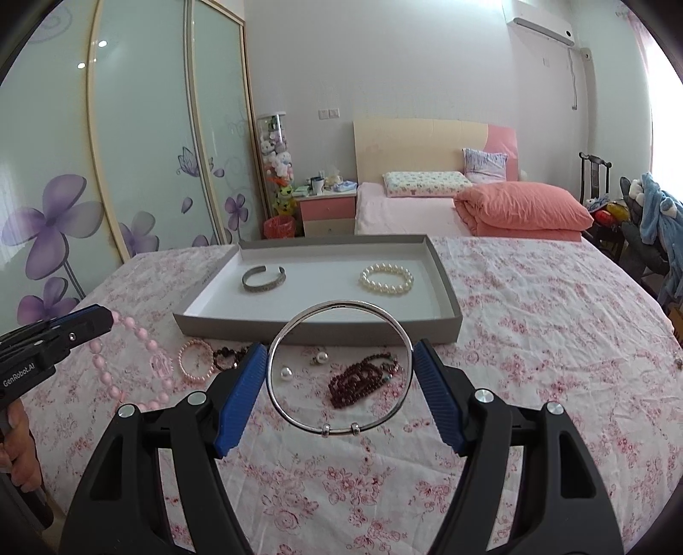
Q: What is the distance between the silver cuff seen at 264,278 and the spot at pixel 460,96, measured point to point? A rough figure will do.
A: I'd say 2.34m.
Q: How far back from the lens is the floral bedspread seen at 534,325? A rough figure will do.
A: Somewhere near 0.25m.
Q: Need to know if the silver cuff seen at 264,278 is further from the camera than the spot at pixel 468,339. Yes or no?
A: Yes
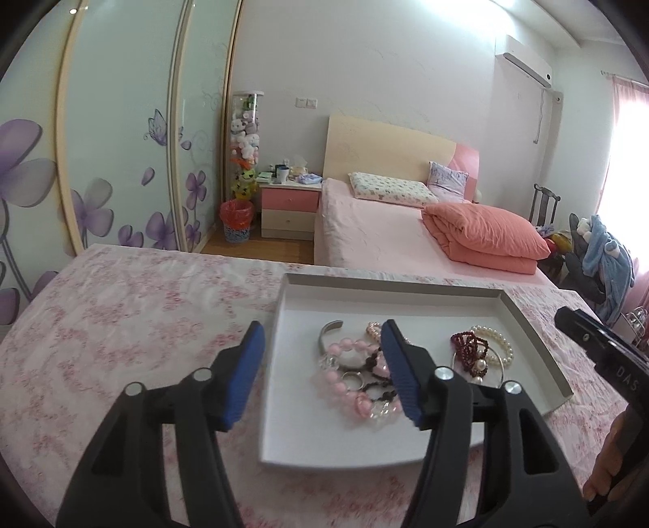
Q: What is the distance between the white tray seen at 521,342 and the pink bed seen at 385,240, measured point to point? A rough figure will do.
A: I'd say 0.98m.
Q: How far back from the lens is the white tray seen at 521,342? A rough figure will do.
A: Somewhere near 0.25m.
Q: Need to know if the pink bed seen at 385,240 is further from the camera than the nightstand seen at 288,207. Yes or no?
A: No
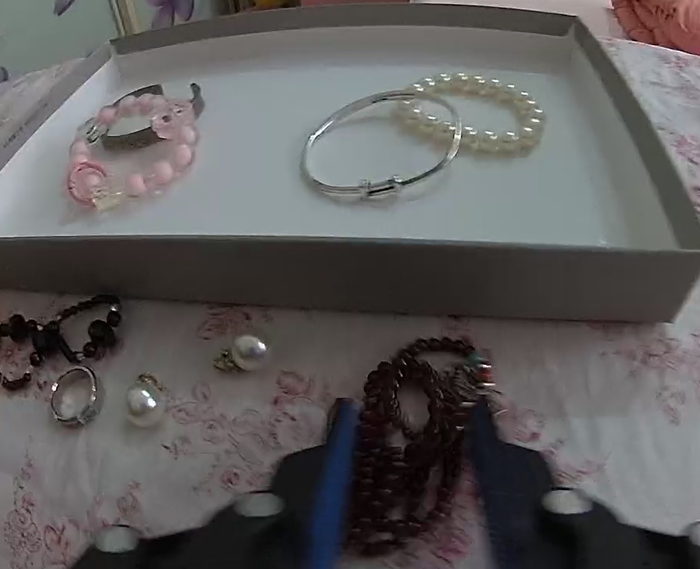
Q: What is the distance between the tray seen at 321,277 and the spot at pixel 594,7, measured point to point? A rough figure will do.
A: I'd say 1.49m.
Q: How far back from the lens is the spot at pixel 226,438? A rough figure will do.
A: Somewhere near 0.13m.
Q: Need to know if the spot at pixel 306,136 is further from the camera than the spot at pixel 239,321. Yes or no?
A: Yes
